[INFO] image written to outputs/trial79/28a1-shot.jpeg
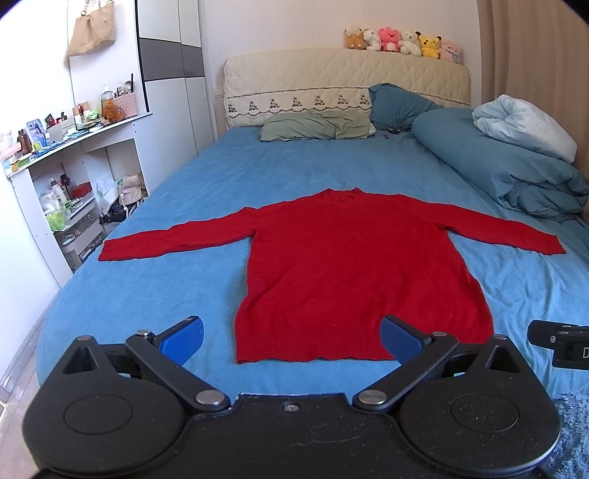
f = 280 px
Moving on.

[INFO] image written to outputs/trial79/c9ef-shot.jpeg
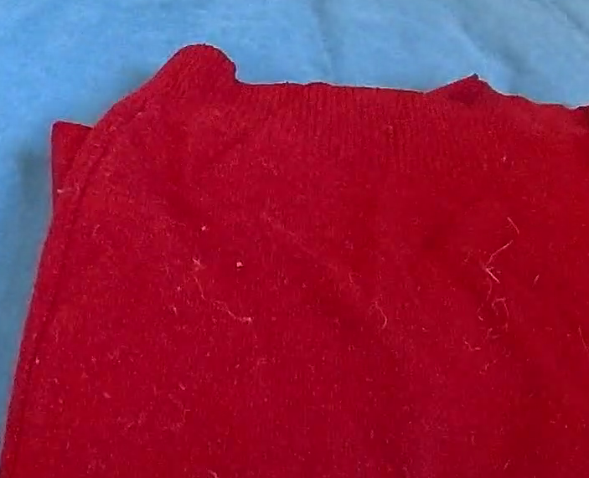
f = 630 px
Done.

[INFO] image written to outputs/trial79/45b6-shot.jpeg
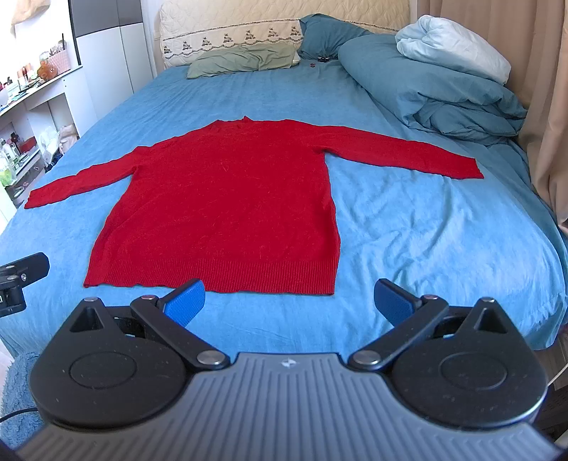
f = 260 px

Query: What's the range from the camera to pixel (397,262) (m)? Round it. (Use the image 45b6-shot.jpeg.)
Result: 0.39 metres
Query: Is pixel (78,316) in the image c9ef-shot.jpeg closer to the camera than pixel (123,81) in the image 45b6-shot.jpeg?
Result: Yes
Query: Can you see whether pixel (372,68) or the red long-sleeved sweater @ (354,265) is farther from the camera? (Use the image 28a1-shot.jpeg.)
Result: Pixel (372,68)
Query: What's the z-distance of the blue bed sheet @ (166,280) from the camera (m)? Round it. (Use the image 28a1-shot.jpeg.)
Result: 0.50 metres
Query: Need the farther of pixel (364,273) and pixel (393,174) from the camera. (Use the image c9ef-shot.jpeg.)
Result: Pixel (393,174)
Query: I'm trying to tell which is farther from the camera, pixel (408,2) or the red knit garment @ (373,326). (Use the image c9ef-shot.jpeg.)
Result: Pixel (408,2)
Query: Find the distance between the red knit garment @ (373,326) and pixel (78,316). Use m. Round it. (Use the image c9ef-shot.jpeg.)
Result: 0.08 metres
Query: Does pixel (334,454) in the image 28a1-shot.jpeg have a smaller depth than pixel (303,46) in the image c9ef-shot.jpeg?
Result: Yes
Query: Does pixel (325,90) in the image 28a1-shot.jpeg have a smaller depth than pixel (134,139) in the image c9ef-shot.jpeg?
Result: No
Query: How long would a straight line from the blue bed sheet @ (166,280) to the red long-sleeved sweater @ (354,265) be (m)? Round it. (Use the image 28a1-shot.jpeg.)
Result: 0.36 metres
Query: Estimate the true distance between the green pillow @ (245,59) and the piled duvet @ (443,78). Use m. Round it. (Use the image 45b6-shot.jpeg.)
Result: 1.14 metres
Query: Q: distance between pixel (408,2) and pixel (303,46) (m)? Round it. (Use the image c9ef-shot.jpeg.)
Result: 0.13 metres
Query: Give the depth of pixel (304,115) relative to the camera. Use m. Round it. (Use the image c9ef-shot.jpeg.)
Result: 0.24 metres
